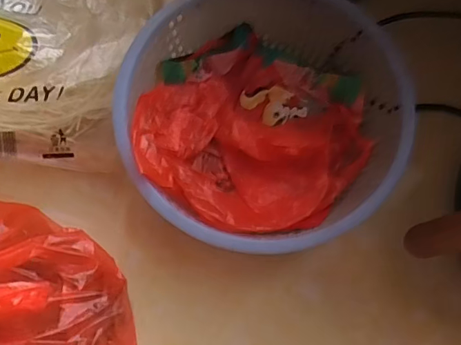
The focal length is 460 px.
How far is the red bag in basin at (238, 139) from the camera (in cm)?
47.7
